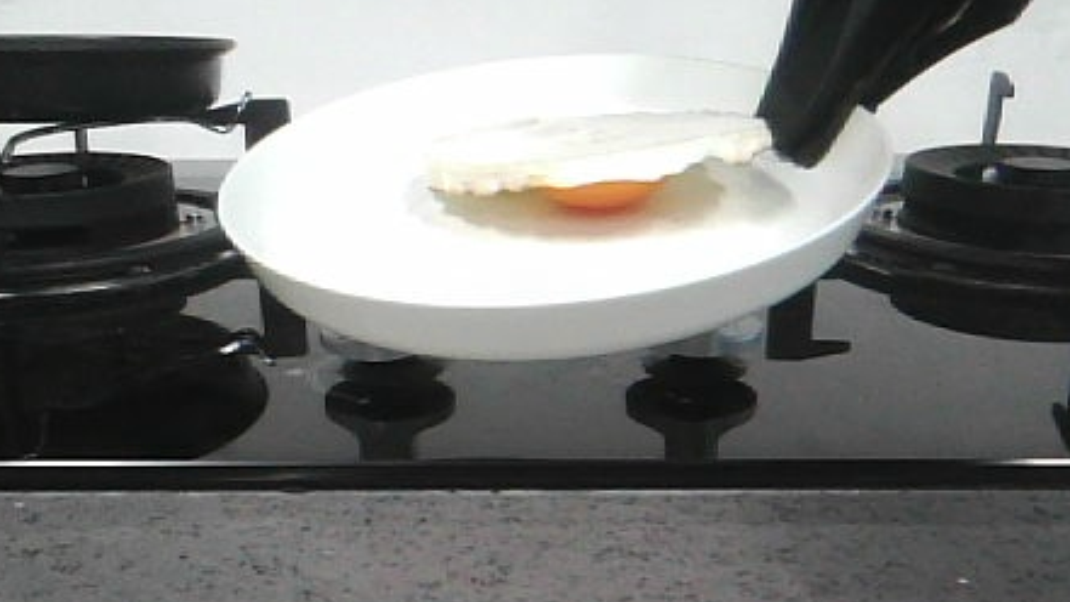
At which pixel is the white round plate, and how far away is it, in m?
(328, 188), 0.376 m
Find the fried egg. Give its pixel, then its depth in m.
(588, 161), 0.304 m
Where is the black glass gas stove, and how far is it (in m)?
(1042, 314), 0.444 m
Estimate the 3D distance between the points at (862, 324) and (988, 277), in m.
0.371
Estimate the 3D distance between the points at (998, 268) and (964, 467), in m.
0.176
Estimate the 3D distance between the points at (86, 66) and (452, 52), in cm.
35.9
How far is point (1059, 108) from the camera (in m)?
0.768
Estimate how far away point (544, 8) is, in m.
0.752
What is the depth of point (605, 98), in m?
0.408
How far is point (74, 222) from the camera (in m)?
0.482
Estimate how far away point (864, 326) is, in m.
0.821
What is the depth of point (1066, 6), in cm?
74.7
